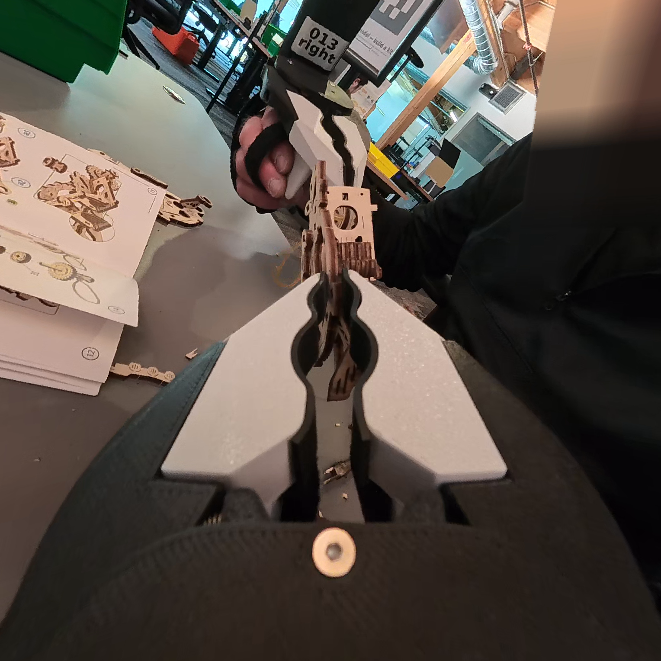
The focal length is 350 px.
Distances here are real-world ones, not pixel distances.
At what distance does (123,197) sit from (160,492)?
23.6cm

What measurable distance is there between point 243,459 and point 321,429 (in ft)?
0.599

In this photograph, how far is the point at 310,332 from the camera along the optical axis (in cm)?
10.2

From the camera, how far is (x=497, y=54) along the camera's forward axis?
452.5cm

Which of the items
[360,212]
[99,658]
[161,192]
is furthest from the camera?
[161,192]

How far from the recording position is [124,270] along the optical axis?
0.211m

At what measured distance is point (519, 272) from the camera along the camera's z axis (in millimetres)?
341

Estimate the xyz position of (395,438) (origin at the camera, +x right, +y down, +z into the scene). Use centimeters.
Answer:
(1.3, 2.1, 7.0)

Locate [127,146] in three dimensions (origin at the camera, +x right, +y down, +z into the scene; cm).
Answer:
(-18.8, -17.2, 31.6)

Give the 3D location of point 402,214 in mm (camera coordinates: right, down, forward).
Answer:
(107, -174, 503)

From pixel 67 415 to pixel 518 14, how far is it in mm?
6509

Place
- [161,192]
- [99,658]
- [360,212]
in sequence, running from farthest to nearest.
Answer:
[161,192] → [360,212] → [99,658]

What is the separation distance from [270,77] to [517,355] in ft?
1.035

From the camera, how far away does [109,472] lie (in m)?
0.066

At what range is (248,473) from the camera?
0.066 metres

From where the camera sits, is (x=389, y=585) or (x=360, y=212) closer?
(x=389, y=585)

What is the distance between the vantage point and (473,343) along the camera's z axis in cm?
36.7

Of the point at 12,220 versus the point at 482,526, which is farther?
the point at 12,220

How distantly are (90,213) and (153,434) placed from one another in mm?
202

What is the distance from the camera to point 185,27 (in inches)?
154.56

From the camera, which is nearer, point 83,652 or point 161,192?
point 83,652

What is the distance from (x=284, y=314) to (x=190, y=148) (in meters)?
0.415

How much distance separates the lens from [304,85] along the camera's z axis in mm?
256
